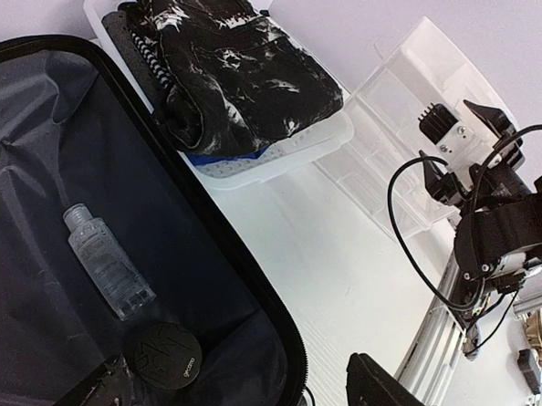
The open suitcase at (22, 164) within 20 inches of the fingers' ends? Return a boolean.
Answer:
true
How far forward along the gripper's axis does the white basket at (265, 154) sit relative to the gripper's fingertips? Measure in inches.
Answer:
Estimated 9.3 inches.
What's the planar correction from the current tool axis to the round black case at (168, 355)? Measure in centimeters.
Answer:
It's 6.4 centimeters to the left and 13.4 centimeters down in the gripper's frame.
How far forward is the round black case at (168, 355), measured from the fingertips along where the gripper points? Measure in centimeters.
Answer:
About 11.2 centimeters.
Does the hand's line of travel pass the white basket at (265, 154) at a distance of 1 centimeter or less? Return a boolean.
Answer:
false
